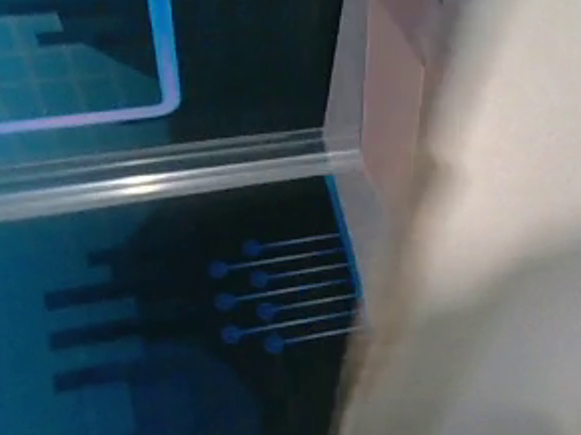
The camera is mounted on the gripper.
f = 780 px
Which sits in front relative to the camera, the spot at pixel (148,6) or the spot at pixel (242,164)?
Answer:
That's the spot at pixel (148,6).
distance camera the spot at pixel (396,142)
Answer:
Somewhere near 51.5 cm.
Tell me if the spot at pixel (156,82) is nearer to the camera than 200 cm.
Answer:
Yes
Compute the depth of the spot at pixel (340,74) in camera coordinates.
Answer:
It's roughly 73.0 cm from the lens.
